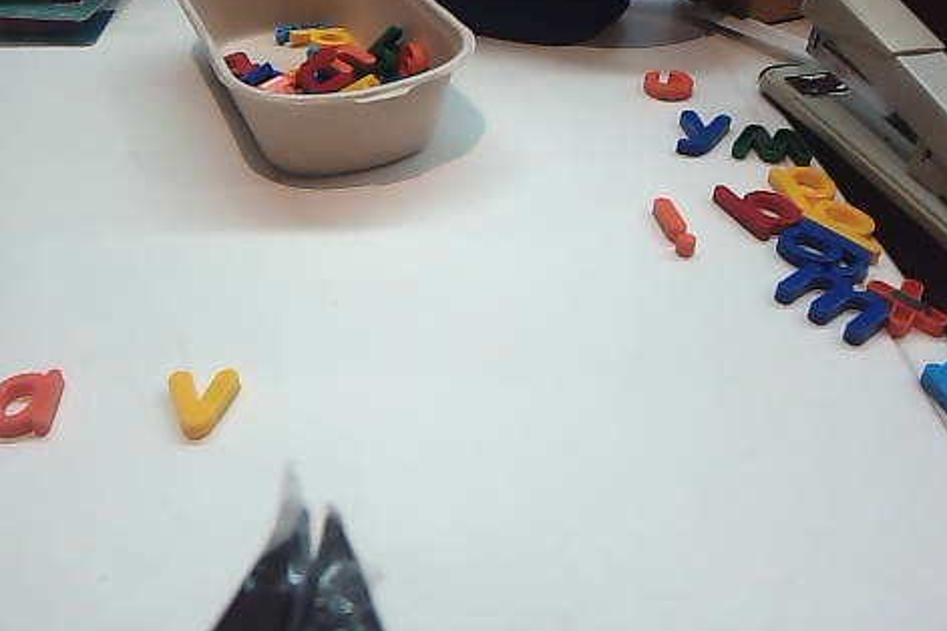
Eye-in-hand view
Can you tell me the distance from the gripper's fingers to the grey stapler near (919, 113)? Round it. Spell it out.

Fourteen inches

